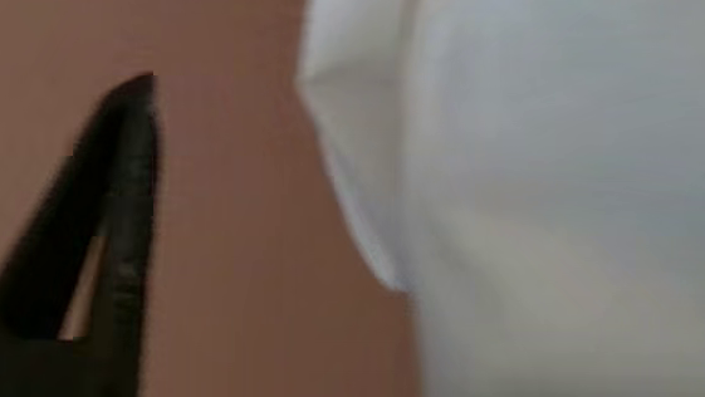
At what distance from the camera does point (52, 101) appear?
Somewhere near 89.7 centimeters.

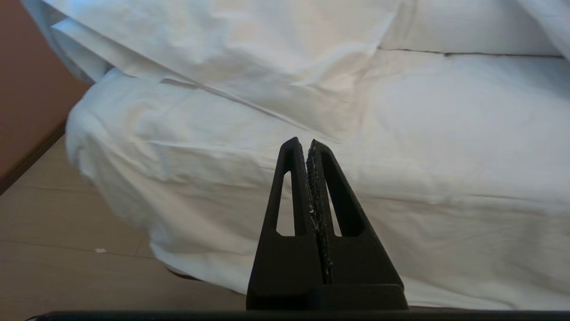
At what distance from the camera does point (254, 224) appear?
Somewhere near 40.4 centimeters.

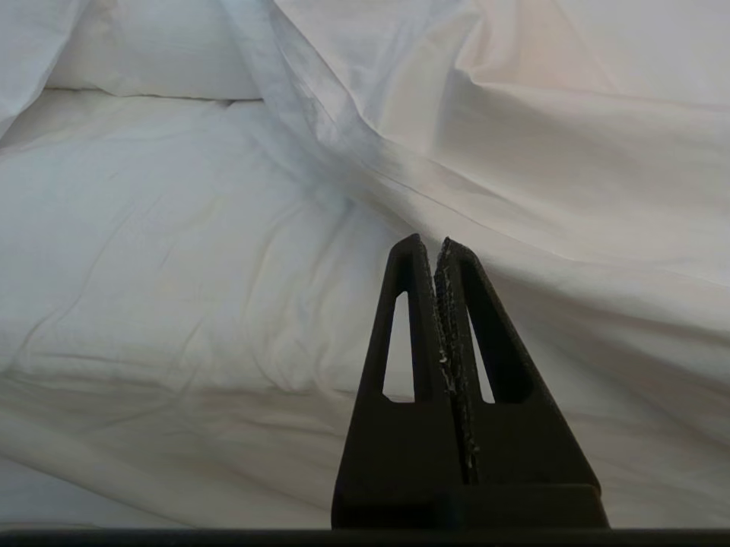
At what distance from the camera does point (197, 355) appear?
Somewhere near 28.9 centimeters.

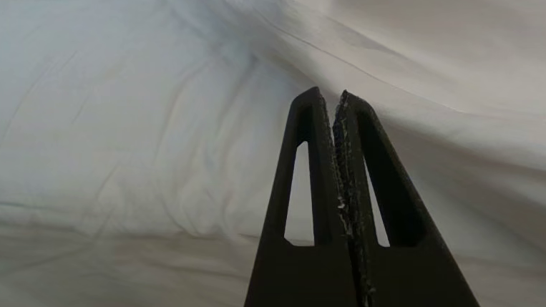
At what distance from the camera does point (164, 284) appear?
Somewhere near 33.0 centimeters.

